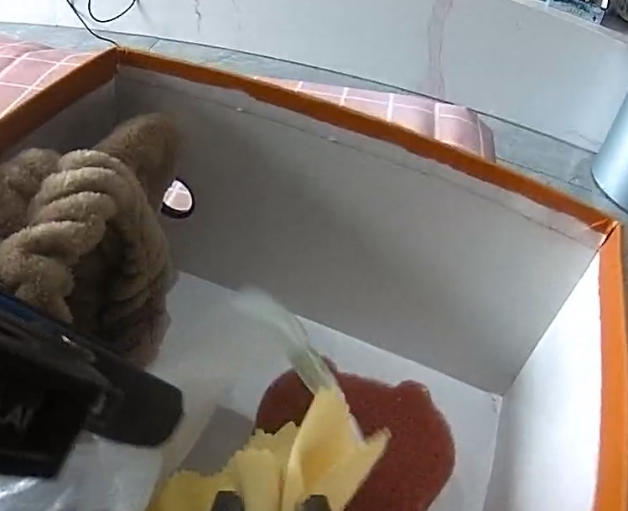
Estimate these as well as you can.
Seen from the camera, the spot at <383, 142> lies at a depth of 22 cm.
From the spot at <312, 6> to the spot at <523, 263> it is 124 cm.
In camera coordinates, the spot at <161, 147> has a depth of 22 cm.
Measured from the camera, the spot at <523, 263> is 23 cm away.
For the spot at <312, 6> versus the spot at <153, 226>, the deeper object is the spot at <312, 6>.
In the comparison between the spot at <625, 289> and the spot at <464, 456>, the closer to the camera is the spot at <625, 289>.
